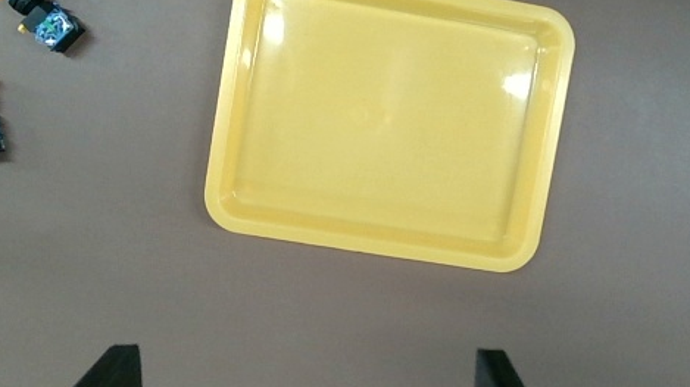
1. Find the gripper-frame vertical offset from the pointing axis to the yellow tray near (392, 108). Answer in centimetres.
up 5.7 centimeters
2. In which direction and by how much should the end effector translate sideways to align with the yellow tray, in centimetres?
right 5.7 centimeters
